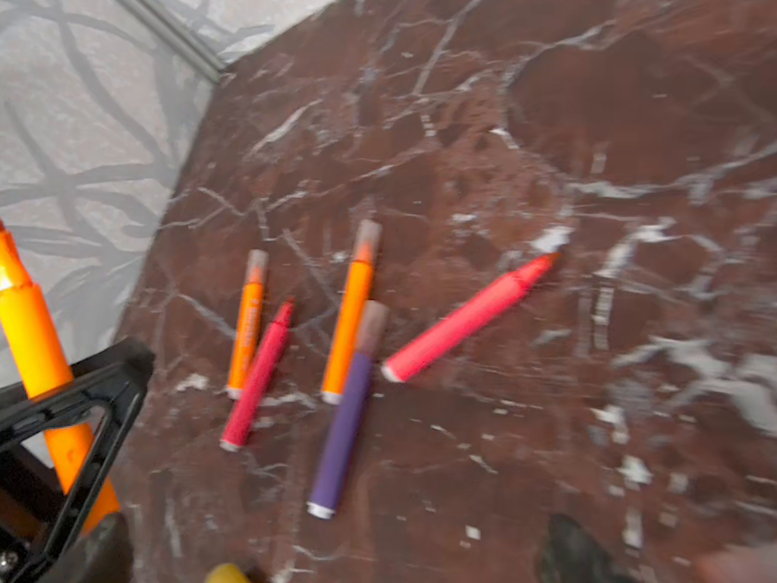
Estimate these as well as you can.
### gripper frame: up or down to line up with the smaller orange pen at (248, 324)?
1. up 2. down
2

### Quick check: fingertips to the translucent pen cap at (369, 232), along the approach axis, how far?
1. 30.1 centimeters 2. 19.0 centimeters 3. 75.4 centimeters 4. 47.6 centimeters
1

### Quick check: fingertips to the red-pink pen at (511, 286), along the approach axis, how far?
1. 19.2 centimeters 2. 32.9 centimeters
1

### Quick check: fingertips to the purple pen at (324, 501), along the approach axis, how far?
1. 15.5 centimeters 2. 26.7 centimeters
1

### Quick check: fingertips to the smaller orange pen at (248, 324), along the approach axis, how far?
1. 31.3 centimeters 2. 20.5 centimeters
1

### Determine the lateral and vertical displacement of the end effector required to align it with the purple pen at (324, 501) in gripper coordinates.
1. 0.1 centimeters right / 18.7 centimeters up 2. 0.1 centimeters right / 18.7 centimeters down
2

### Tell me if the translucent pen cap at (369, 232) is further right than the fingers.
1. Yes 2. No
1

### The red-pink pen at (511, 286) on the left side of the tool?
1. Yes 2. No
2

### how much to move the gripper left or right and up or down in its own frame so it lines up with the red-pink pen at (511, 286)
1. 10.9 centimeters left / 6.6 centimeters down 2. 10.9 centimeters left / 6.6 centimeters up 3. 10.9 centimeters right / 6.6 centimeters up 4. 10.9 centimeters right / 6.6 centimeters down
4

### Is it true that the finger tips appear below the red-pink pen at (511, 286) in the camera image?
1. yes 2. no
1

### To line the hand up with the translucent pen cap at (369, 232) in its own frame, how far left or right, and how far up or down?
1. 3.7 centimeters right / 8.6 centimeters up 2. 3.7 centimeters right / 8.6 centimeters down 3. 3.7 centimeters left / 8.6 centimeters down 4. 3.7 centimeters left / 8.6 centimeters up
2

